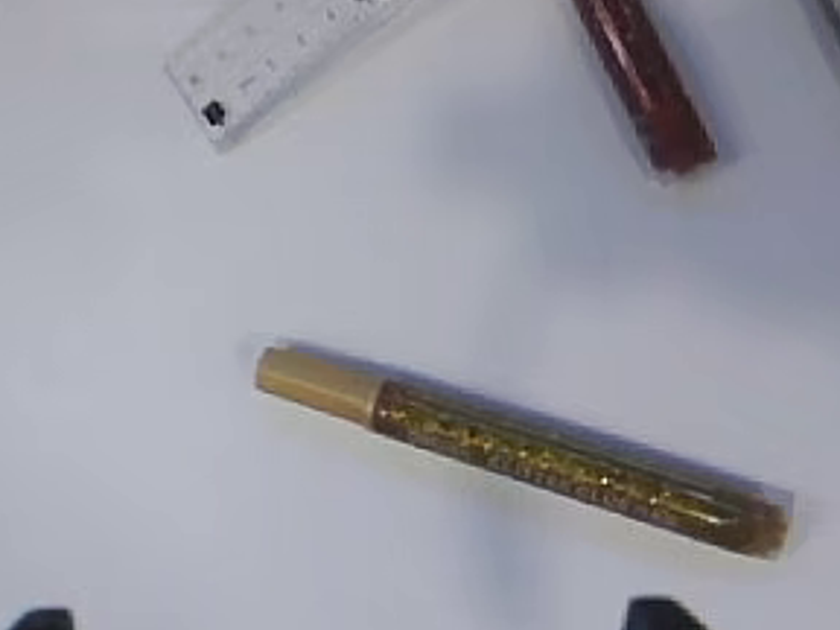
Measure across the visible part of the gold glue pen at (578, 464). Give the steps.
Actual size: about 12.9 cm
Endpoints: (260, 362), (784, 531)
Size in pixels = sqrt((784 - 260)^2 + (531 - 362)^2) = 551 px
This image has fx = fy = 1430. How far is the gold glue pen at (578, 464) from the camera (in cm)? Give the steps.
Distance from the camera = focal length * actual size / size in pixels = 1430 * 12.9 / 551 = 33.5 cm
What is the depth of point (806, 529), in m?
0.327
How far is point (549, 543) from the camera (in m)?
0.344
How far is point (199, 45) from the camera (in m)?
0.371
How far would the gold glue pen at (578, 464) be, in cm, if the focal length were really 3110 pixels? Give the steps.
Distance from the camera = focal length * actual size / size in pixels = 3110 * 12.9 / 551 = 72.8 cm
